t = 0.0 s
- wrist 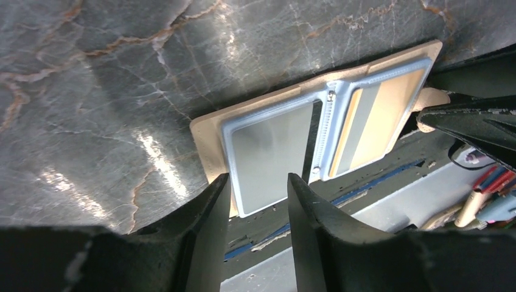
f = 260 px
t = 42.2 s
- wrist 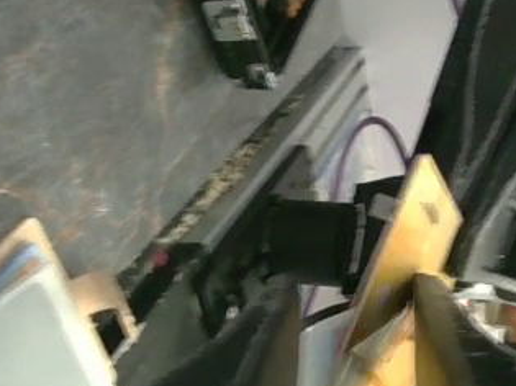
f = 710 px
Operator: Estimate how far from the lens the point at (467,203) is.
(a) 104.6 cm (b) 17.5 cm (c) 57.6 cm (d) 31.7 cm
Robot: (b) 17.5 cm
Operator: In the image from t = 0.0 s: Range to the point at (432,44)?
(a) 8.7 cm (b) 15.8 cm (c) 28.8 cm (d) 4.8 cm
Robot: (b) 15.8 cm
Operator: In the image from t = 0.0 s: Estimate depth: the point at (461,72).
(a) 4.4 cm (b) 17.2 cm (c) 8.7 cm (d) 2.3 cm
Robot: (b) 17.2 cm
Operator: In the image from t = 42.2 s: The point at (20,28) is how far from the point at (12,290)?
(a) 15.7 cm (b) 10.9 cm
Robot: (b) 10.9 cm
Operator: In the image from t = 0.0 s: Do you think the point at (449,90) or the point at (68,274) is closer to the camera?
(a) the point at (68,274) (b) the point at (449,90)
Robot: (a) the point at (68,274)
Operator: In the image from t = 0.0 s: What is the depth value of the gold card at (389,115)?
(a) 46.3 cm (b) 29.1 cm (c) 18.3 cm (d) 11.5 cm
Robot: (c) 18.3 cm
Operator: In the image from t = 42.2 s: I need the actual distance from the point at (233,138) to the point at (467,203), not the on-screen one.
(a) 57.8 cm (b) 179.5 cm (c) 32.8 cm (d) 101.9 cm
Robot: (c) 32.8 cm
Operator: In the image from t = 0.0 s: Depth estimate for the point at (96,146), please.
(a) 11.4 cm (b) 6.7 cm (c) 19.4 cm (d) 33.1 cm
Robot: (a) 11.4 cm
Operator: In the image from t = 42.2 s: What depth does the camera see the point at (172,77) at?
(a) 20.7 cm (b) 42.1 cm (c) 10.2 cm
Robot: (b) 42.1 cm
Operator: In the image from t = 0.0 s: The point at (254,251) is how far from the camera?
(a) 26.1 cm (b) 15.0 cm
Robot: (a) 26.1 cm
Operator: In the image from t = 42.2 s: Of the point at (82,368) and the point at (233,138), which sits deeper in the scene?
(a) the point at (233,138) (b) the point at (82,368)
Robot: (a) the point at (233,138)
